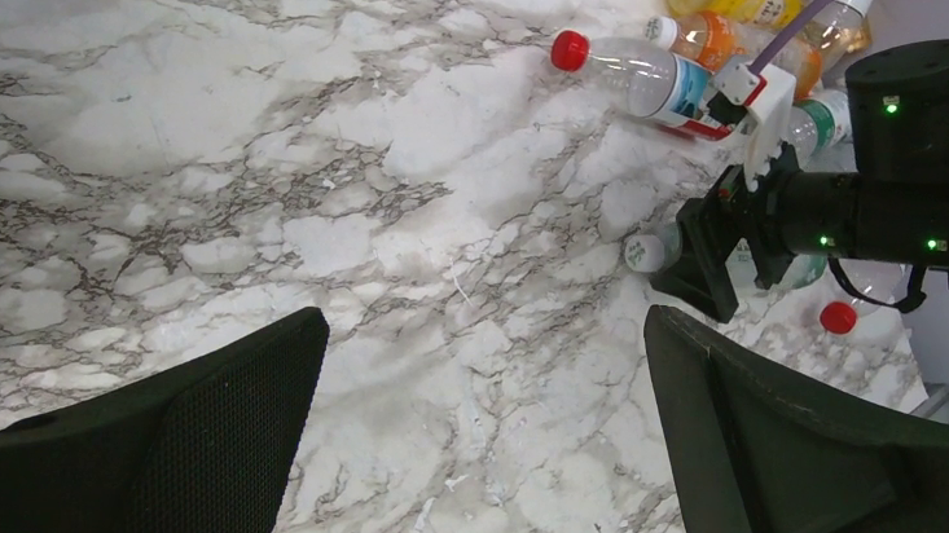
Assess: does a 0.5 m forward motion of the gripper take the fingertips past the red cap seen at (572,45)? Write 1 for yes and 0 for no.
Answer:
1
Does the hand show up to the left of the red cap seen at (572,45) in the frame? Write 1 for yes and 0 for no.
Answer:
1
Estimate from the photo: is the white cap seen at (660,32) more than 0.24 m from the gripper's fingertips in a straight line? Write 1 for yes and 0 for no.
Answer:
1
